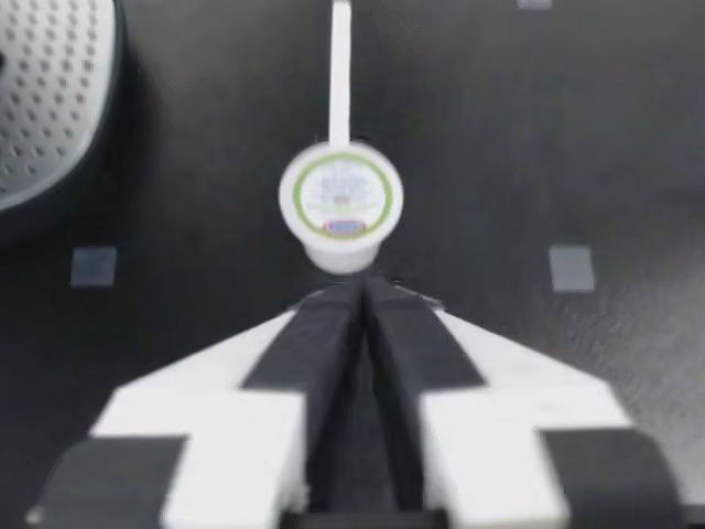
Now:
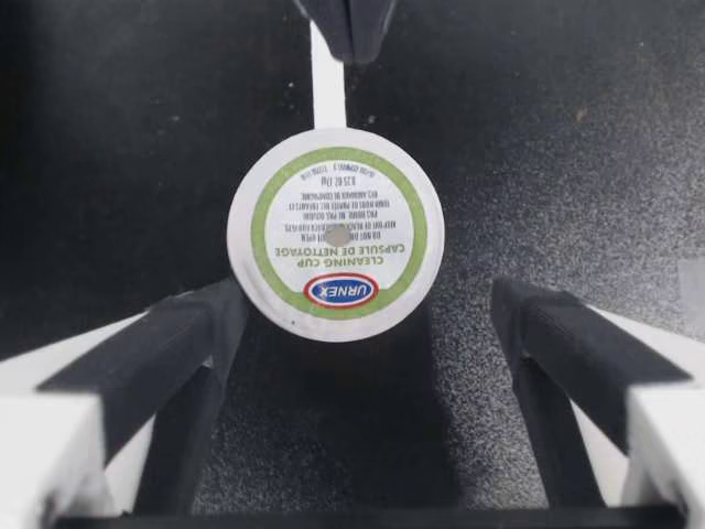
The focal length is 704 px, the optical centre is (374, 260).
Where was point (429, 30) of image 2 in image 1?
[404, 81]
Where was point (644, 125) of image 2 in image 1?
[535, 141]
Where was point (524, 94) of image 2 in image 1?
[462, 120]
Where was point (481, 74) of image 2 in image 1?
[436, 107]
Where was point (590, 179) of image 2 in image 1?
[501, 169]
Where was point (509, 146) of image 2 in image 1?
[451, 148]
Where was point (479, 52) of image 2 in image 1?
[435, 95]
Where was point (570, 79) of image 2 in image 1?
[490, 113]
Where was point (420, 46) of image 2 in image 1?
[398, 90]
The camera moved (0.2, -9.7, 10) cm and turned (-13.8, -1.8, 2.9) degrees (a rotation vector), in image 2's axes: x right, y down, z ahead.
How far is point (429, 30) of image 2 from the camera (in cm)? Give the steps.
Match in image 1: (404, 81)
Lens distortion: small
Corrected for the turn = (404, 81) rotated by (13.8, 1.8, -2.9) degrees = (416, -118)
Parallax in y = -118 - 30 = -148 px
Pixels from centre = -118 - 260 = -378 px
Depth = (focal length · move down - pixels from centre · move ahead) / parallax = (704 · (-9.7) - (-378) · 10) / (-148) = (-6828.8 - (-3780)) / (-148) = -3048.8 / (-148) = 20.6 cm
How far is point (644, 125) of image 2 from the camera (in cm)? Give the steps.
Match in image 1: (535, 141)
Lens distortion: small
Corrected for the turn = (535, 141) rotated by (13.8, 1.8, -2.9) degrees = (560, -56)
Parallax in y = -56 - 125 = -181 px
Pixels from centre = -56 - 260 = -316 px
Depth = (focal length · move down - pixels from centre · move ahead) / parallax = (704 · (-9.7) - (-316) · 10) / (-181) = (-6828.8 - (-3160)) / (-181) = -3668.8 / (-181) = 20.3 cm
